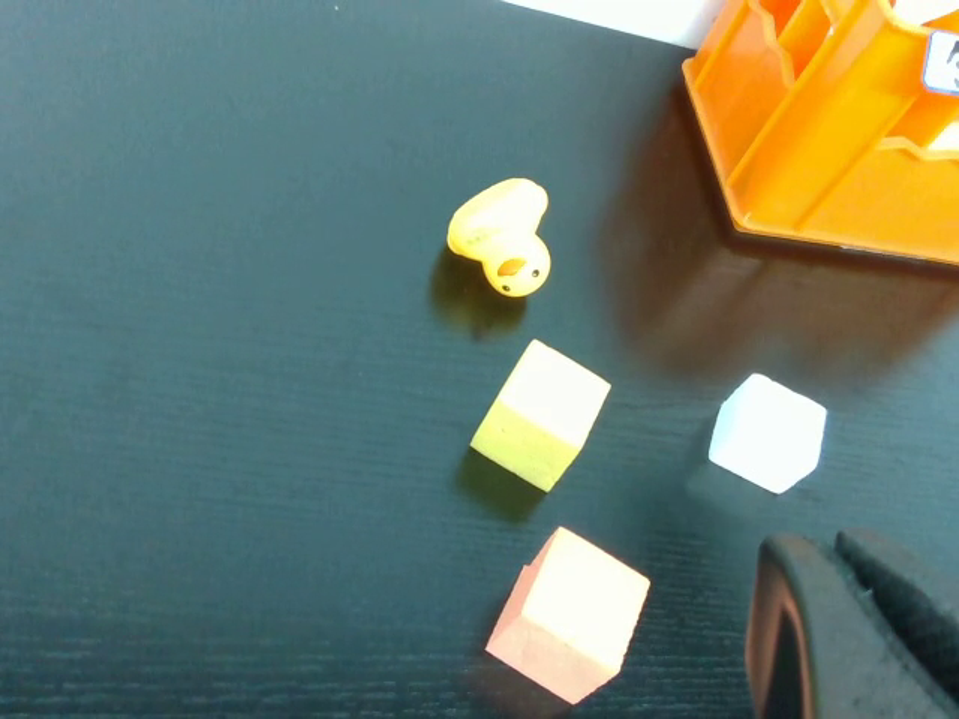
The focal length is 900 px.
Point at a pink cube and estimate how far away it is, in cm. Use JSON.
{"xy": [574, 605], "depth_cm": 29.0}
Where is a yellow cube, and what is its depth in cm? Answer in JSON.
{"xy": [534, 430], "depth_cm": 33.7}
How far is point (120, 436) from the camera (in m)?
0.322
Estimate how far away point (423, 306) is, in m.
0.399
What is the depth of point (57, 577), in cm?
28.9
